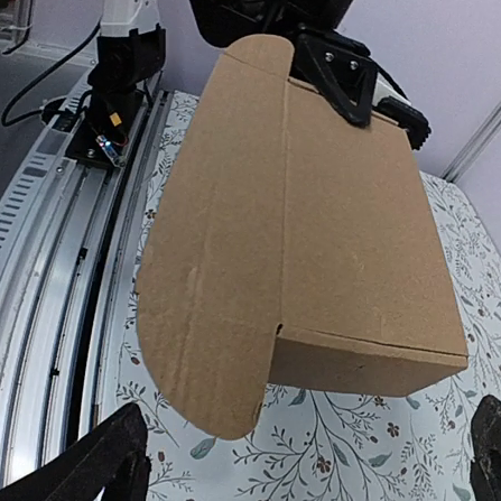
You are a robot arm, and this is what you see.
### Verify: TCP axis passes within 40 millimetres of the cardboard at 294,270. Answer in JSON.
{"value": true}

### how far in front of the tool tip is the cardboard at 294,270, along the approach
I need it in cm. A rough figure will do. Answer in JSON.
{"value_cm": 6}

